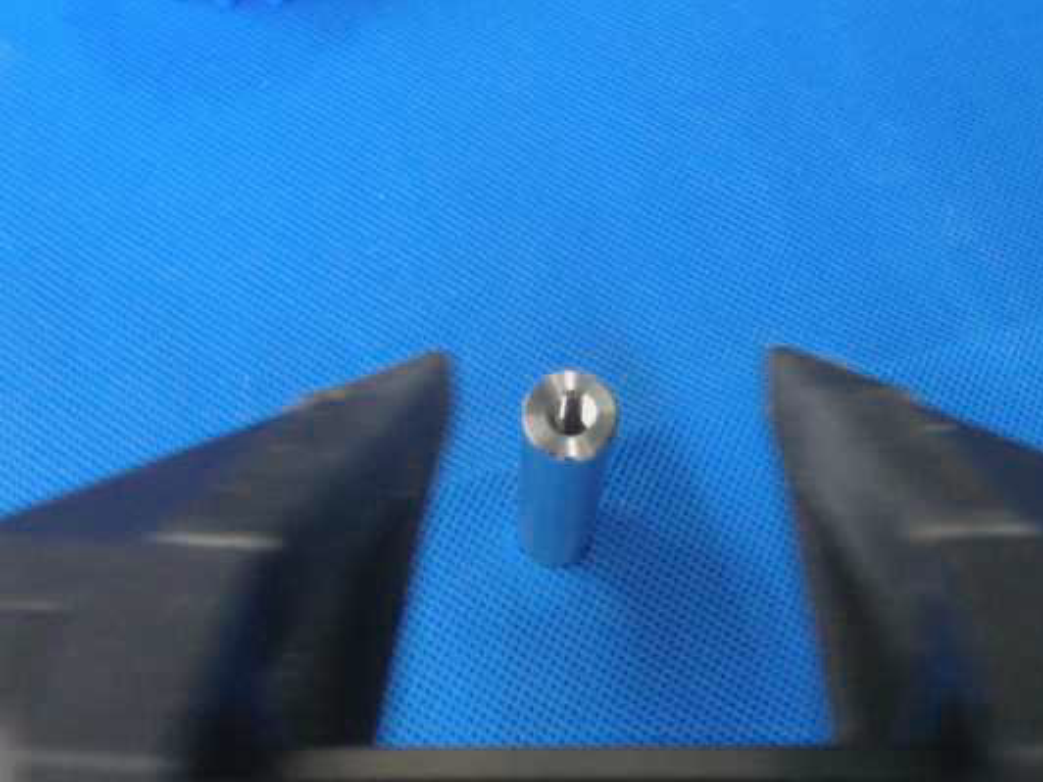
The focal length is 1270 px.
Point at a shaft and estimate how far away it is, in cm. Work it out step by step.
Location: (565, 469)
Edges: (520, 467), (603, 469)
Size in pixels = √((603 - 520)² + (469 - 467)²) = 83 px
Physical size ≈ 1.1 cm
Distance from the camera = focal length × physical size / size in pixels = 1270 × 1.1 / 83 = 16.8 cm
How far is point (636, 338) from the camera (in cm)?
21.3
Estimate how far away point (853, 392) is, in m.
0.13
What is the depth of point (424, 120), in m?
0.23
